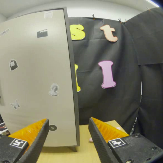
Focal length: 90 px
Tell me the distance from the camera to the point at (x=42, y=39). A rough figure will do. 12 inches
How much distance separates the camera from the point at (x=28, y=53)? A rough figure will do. 12 inches
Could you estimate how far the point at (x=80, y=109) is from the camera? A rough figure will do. 35 inches
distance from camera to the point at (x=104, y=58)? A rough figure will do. 35 inches
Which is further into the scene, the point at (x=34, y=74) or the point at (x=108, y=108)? The point at (x=108, y=108)
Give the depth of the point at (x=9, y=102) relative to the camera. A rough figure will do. 12 inches
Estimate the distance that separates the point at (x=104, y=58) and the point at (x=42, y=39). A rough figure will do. 29 inches
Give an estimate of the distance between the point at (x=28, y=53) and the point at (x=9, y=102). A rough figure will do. 10 inches
